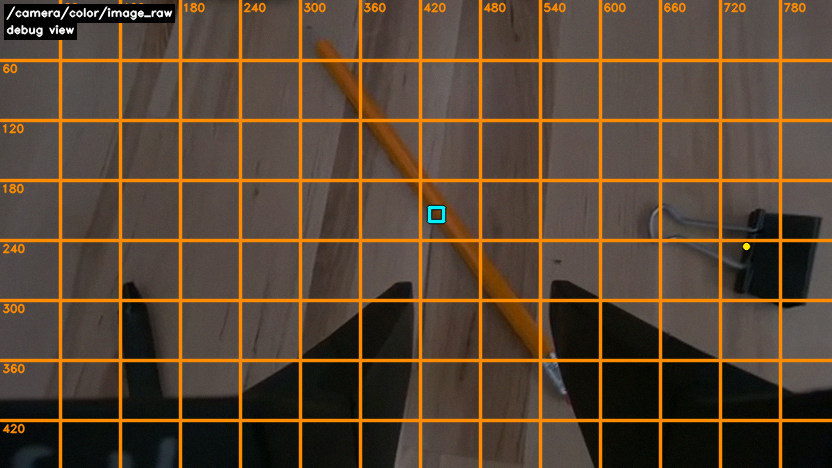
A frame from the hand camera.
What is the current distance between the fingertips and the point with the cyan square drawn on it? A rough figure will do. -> Approx. 7 centimeters
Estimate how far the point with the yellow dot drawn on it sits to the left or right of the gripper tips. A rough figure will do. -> Right 10 centimeters
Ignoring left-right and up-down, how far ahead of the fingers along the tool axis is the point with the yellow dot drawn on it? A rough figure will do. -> Approx. 6 centimeters
